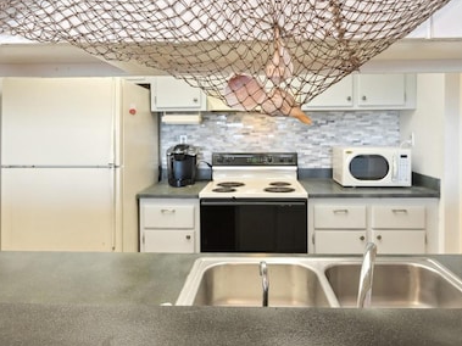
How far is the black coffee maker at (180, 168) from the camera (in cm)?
299.2
